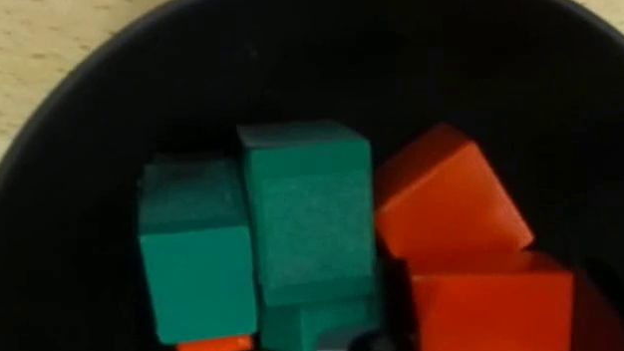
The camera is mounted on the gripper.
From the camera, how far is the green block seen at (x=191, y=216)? 0.154 m.
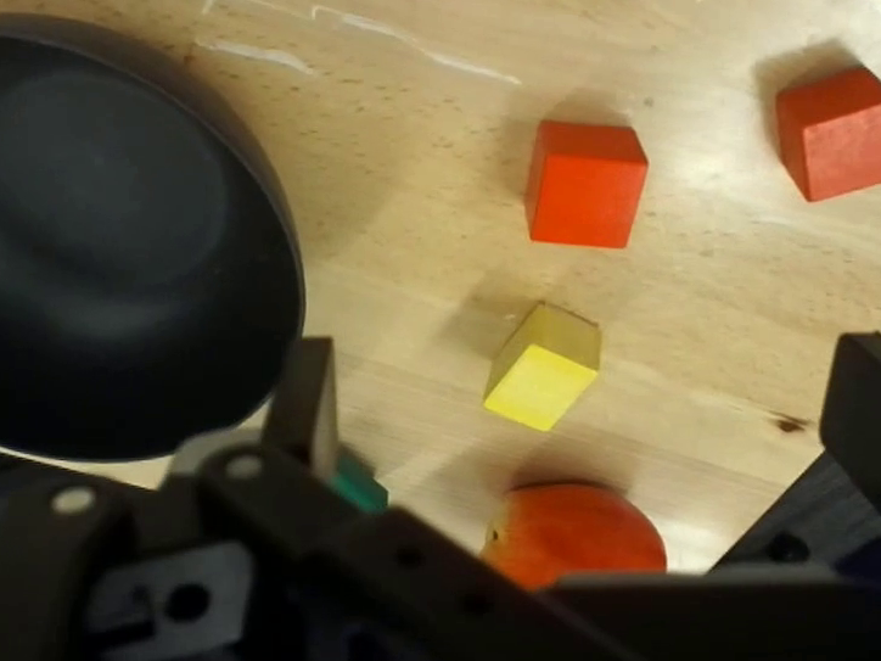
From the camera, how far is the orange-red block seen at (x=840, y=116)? 0.309 m.
